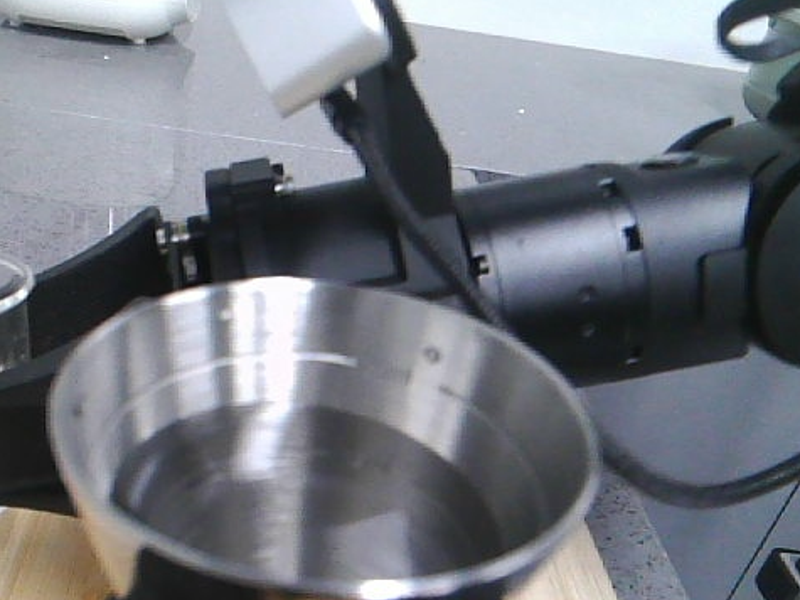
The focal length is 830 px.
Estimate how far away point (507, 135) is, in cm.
76.3
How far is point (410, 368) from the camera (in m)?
0.09
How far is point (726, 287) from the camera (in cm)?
19.3
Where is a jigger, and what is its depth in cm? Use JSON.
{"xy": [317, 474], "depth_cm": 9.2}
